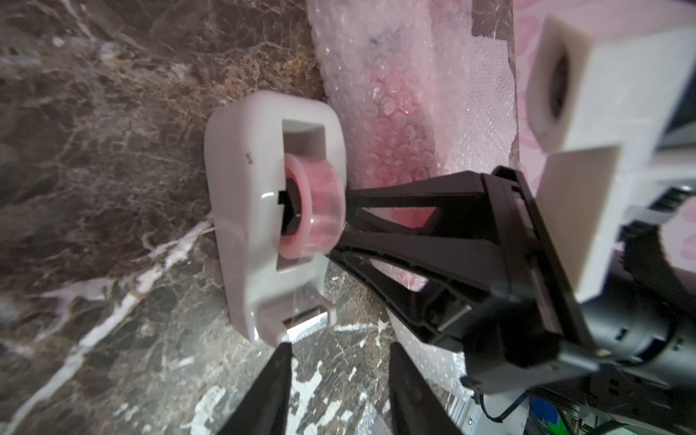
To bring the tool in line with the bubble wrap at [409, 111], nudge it right.
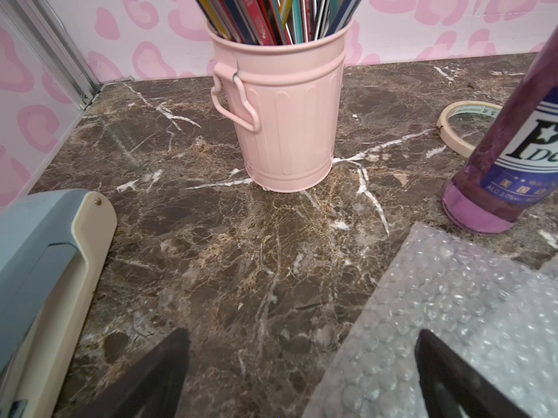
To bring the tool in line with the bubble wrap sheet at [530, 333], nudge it right.
